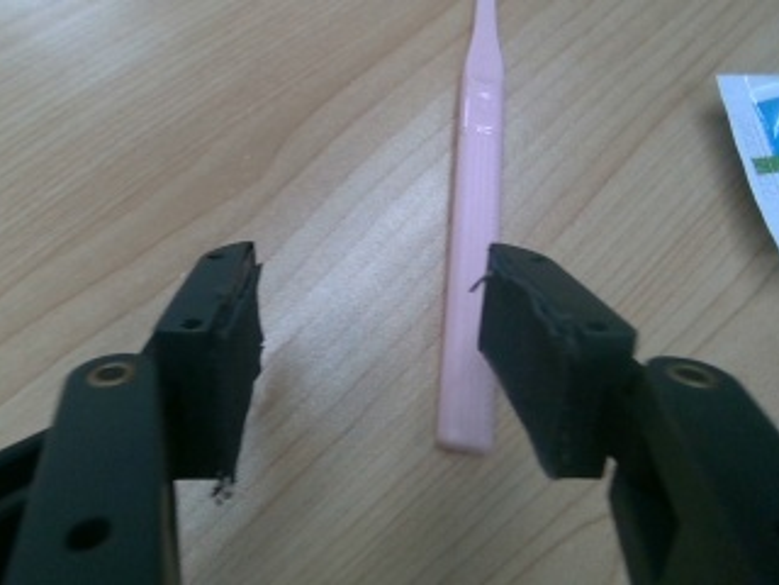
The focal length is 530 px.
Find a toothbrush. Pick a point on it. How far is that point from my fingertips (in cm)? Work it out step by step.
Where the fingertips would meet: at (385, 302), depth ≈ 11.2 cm
Toothbrush: at (466, 381), depth ≈ 12.9 cm
Forward = object depth - fingertip depth = 12.9 - 11.2 = 1.7 cm
Right of the fingertips ≈ 2.1 cm
Down from the fingertips ≈ 2.0 cm
Distance = sqrt(forward^2 + right^2 + down^2) = sqrt(1.7^2 + 2.1^2 + 2.0^2) = 3.4 cm
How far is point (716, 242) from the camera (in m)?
0.142
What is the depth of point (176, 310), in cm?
8.1
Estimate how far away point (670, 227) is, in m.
0.143
